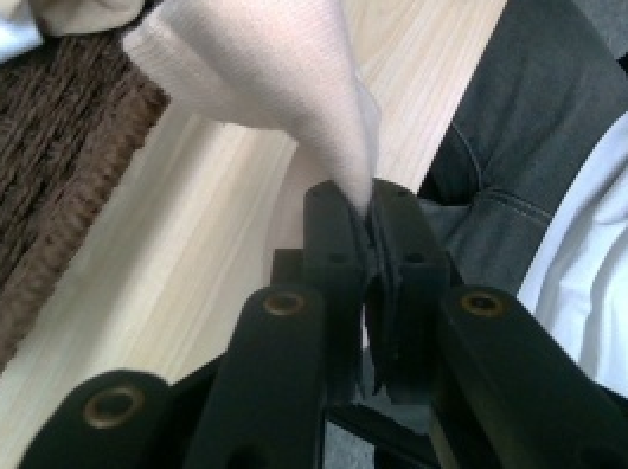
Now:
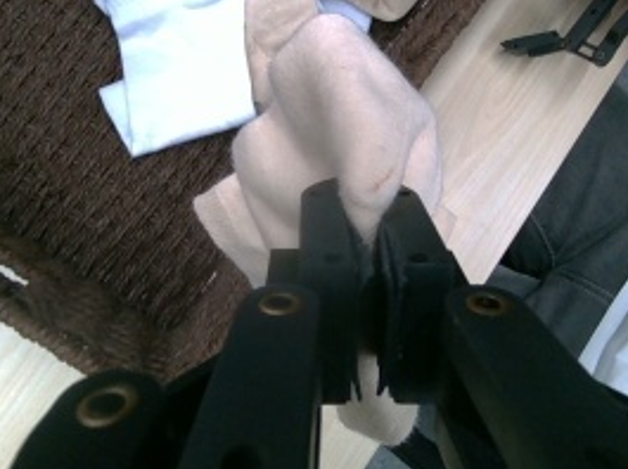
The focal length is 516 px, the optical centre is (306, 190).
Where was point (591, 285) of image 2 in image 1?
[524, 205]
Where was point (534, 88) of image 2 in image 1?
out of view
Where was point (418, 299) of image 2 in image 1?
on the gripper
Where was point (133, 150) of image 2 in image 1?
out of view
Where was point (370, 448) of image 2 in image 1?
hidden
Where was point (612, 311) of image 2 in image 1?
[550, 232]
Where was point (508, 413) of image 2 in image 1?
on the gripper
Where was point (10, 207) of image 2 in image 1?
out of view
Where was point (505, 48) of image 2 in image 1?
out of view
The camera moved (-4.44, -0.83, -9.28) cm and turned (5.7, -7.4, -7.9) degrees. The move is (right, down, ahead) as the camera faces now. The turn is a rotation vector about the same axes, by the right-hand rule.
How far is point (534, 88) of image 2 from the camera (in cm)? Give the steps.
Match in image 1: out of view, so can't triangulate
Estimated depth ≈ 40.1 cm
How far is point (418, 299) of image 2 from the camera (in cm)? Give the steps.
Match in image 1: it moves with the camera, so can't triangulate
Estimated depth ≈ 8.1 cm
